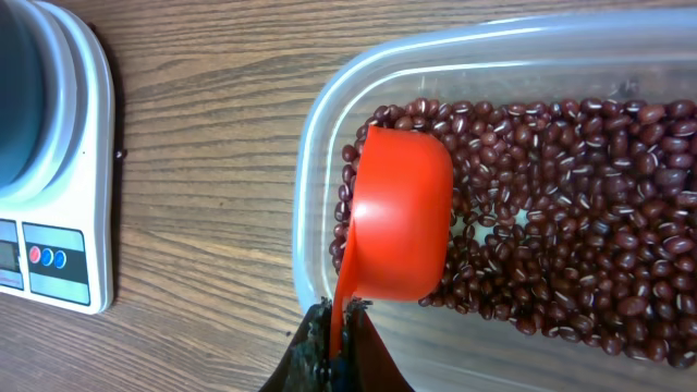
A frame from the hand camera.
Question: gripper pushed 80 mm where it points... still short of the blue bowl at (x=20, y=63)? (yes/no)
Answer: Yes

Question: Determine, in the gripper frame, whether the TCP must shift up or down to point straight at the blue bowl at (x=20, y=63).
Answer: Up

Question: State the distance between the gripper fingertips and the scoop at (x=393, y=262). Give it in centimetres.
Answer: 2.5 cm

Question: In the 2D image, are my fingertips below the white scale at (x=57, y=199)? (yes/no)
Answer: Yes

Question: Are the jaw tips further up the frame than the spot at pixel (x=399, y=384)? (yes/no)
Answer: Yes

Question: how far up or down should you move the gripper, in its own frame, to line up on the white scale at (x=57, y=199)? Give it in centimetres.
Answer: 3.4 cm down

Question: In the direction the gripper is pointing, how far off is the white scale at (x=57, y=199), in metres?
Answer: 0.148 m

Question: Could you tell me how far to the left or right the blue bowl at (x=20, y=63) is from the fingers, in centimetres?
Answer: 18.8 cm left

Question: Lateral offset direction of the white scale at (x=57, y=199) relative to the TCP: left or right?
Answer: Left

